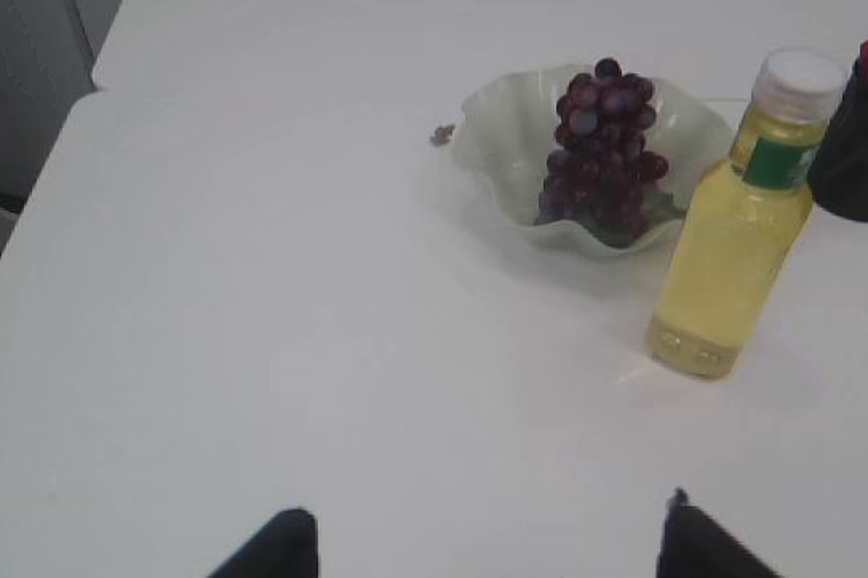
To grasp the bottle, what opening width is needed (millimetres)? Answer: 57
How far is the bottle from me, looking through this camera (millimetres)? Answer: 433
